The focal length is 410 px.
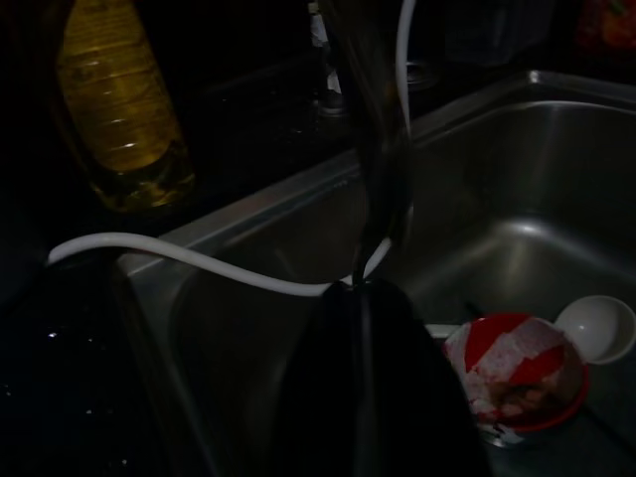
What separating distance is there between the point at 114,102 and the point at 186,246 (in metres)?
0.114

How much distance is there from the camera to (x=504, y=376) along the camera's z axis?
15.76 inches

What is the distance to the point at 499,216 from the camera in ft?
1.726

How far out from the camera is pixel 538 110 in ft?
1.514

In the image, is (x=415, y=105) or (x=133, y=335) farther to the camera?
(x=415, y=105)

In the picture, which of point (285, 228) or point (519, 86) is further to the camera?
point (519, 86)

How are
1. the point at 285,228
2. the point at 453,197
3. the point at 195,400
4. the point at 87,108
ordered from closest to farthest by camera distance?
the point at 195,400
the point at 87,108
the point at 285,228
the point at 453,197

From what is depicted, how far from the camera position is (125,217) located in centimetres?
31.3

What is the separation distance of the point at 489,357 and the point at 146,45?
1.356 ft

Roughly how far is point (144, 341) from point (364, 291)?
0.629 ft

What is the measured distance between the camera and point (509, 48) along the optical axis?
47.0cm

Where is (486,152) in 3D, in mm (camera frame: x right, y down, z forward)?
(186, -99, 463)

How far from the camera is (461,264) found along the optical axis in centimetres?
50.3

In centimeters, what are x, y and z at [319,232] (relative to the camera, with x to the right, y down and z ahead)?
(-0.5, -0.6, 37.2)

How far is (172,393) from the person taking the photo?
0.216 meters

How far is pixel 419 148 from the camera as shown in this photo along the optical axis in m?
0.404

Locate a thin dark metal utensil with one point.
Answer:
(383, 190)

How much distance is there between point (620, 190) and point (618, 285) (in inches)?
4.23
